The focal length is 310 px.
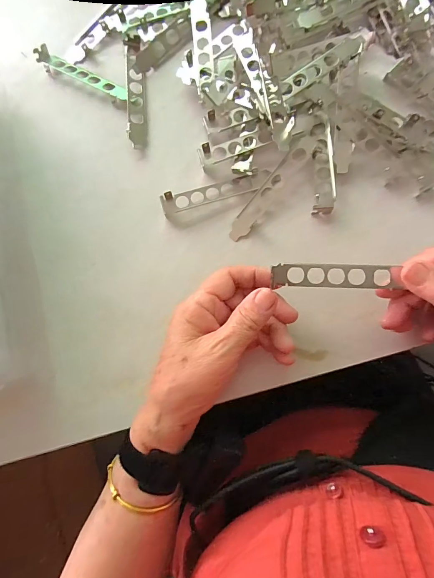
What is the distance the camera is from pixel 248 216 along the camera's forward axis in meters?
0.307

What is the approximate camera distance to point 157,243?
314 mm

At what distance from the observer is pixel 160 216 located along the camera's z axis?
12.54 inches

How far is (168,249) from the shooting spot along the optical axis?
0.311 meters

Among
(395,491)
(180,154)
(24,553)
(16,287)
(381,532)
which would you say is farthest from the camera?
(24,553)

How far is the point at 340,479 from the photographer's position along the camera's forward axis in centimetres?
25.8

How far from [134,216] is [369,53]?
29.1 centimetres

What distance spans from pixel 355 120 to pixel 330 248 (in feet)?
0.403

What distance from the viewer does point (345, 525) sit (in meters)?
0.194

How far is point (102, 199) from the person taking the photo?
12.96 inches

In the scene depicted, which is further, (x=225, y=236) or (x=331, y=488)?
(x=225, y=236)

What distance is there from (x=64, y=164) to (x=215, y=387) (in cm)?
28.2

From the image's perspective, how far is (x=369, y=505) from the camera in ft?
0.674

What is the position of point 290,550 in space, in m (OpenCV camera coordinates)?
(0.044, 0.155, 0.187)

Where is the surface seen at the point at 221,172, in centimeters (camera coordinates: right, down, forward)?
(0.5, -11.6, 31.5)

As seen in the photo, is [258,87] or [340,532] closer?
[340,532]

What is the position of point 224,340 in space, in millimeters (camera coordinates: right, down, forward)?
(6, 38, 232)

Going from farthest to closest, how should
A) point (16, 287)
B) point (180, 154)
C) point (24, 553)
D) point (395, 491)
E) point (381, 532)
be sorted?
point (24, 553), point (180, 154), point (16, 287), point (395, 491), point (381, 532)

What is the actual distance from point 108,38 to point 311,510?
483 mm

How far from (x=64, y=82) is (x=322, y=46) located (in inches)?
10.86

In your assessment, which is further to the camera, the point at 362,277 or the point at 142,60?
the point at 142,60

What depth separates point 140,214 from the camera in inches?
12.69

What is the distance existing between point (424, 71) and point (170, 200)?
0.273 metres
